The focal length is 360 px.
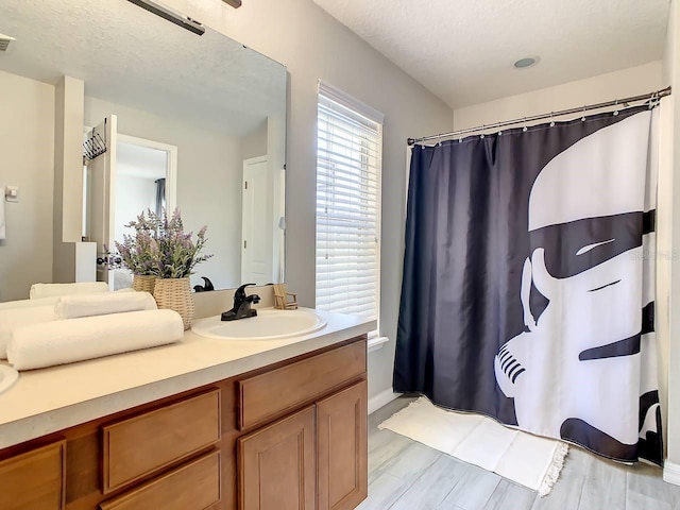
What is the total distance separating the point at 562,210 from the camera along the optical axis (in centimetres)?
210

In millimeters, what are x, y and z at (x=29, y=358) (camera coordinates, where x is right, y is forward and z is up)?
(-670, 769, -223)

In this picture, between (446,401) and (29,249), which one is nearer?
(29,249)

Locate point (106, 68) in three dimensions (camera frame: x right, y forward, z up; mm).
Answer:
(-802, 1227, 641)

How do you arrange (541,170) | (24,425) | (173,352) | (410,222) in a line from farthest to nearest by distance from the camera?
(410,222) → (541,170) → (173,352) → (24,425)

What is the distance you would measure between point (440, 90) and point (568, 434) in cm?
257

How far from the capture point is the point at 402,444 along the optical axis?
207 cm

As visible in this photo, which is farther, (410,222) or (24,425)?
(410,222)

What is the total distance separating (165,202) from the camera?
4.46 feet

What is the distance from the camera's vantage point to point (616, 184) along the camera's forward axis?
6.34ft

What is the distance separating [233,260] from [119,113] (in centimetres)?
70

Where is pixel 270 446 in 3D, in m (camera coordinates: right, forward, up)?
(-0.20, 1.04, -0.56)

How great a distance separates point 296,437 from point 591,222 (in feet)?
6.37

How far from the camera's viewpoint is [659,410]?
1.86m

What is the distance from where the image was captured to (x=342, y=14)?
198 centimetres

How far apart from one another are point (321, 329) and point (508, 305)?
1519 millimetres

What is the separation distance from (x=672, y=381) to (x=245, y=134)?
7.75 feet

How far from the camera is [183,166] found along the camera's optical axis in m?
1.44

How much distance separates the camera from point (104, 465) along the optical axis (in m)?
0.72

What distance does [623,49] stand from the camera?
2.28 meters

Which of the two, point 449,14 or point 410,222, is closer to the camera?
point 449,14

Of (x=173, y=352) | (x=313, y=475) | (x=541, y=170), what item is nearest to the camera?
(x=173, y=352)

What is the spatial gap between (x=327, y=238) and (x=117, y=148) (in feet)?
3.77
